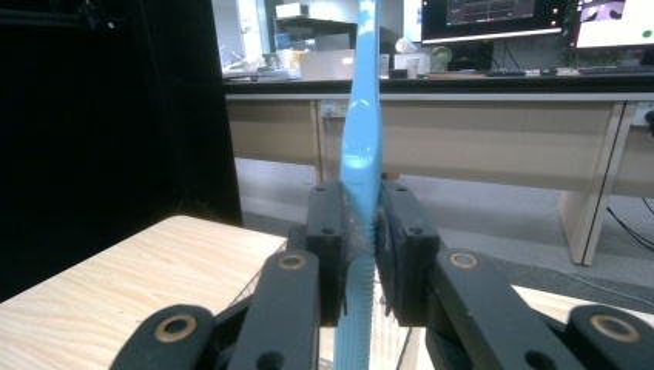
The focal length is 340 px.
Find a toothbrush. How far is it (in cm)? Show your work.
Position in the image: (361, 134)
Edges: (343, 184), (380, 185)
Size in the image = √((380 - 343)² + (185 - 184)²) = 37 px
True size ≈ 1.1 cm
Depth = focal length · true size / size in the image = 340 · 1.1 / 37 = 10.1 cm
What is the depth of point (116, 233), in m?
1.264
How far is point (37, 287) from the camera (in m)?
0.421
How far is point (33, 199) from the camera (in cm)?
100.6
